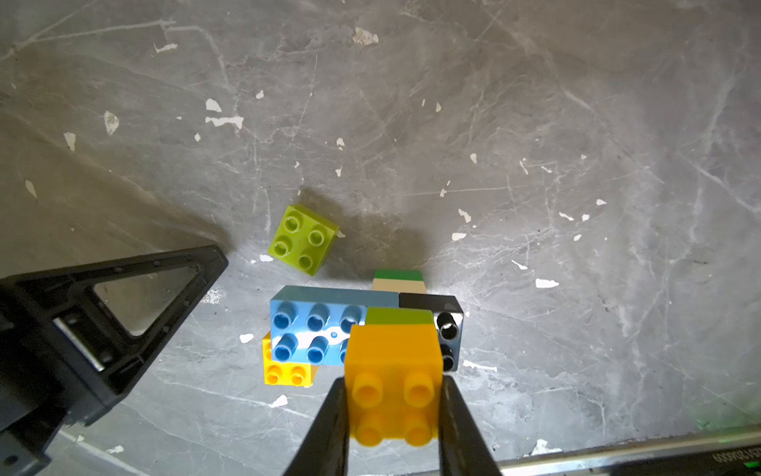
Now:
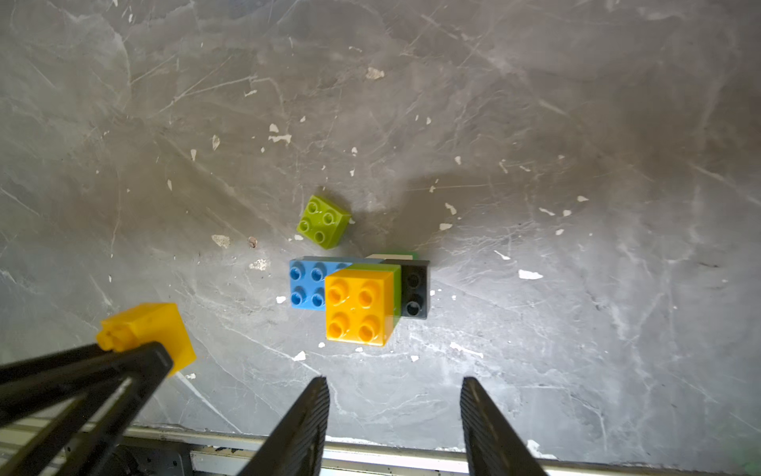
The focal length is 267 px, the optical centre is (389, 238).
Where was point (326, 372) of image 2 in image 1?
[316, 413]
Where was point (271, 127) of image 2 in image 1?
[209, 104]
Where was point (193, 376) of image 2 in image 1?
[119, 449]
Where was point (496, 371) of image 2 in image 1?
[510, 382]
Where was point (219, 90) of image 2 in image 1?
[106, 37]
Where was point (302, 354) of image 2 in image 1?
[283, 398]
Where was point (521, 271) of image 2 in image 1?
[538, 281]
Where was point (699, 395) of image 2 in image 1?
[679, 376]
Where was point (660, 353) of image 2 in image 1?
[654, 345]
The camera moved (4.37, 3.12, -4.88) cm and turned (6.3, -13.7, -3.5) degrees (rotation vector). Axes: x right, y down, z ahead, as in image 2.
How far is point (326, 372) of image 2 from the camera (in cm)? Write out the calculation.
In image 1: (316, 413)
Lens distortion: small, but non-square pixels can throw off triangulation
Estimated depth ≈ 25.0 cm
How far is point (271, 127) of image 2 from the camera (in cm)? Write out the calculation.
In image 1: (209, 104)
Lens distortion: small, but non-square pixels can throw off triangulation
Estimated depth ≈ 24.6 cm
